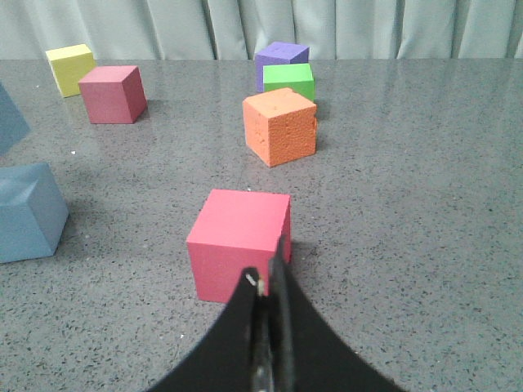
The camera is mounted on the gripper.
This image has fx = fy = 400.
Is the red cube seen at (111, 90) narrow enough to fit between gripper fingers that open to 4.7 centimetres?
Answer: no
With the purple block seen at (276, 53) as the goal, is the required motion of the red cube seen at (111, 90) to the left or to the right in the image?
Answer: right
